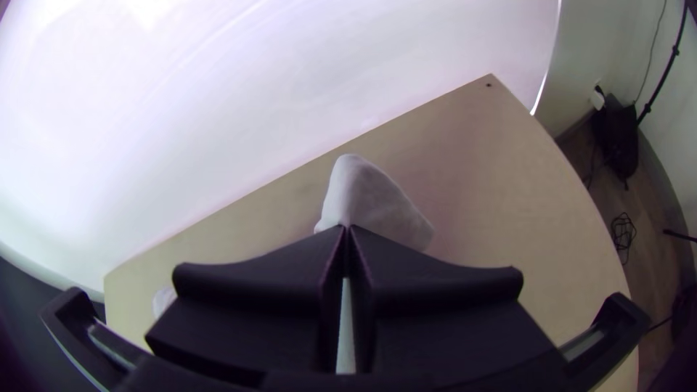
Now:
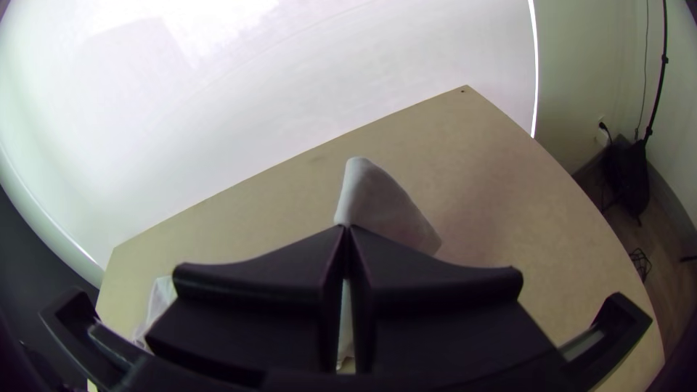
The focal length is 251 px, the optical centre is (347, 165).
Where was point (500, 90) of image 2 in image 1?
[515, 68]
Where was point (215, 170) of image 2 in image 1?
[181, 202]
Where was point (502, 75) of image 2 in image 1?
[520, 53]
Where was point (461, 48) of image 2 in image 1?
[484, 24]
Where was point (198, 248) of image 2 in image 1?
hidden
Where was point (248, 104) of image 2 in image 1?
[201, 127]
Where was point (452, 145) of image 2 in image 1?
[487, 181]
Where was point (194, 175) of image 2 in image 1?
[160, 210]
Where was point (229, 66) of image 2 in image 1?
[162, 85]
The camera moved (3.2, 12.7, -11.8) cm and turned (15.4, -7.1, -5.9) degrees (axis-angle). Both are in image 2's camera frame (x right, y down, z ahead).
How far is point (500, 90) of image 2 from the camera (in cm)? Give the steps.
In image 1: (515, 68)
Lens distortion: too large to triangulate
Depth by eye: about 49.5 cm
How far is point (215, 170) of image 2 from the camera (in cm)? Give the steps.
In image 1: (181, 202)
Lens distortion: too large to triangulate
Depth by eye: about 49.6 cm
